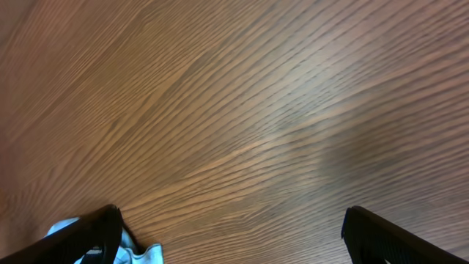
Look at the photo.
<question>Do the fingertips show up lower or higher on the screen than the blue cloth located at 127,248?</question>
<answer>Higher.</answer>
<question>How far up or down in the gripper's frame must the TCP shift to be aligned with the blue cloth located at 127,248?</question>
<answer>Down by 234mm.</answer>
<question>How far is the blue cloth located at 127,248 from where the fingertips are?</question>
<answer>332mm.</answer>
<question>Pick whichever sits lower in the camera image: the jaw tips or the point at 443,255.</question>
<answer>The point at 443,255.</answer>
